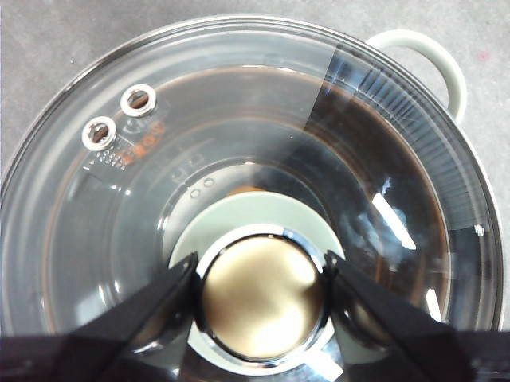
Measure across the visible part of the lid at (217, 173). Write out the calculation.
Actual size ≈ 22.1 cm
Endpoints: (7, 177), (480, 170)
Apparent size = √((480 - 7)² + (177 - 170)²) = 473 px
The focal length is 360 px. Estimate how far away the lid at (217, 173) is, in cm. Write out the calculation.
Depth = focal length · actual size / apparent size = 360 · 22.1 / 473 = 16.8 cm
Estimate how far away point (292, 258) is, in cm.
10.1
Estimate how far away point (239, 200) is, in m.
0.14
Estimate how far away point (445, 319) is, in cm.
18.7
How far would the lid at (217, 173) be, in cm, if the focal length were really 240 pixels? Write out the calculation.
Depth = focal length · actual size / apparent size = 240 · 22.1 / 473 = 11.2 cm
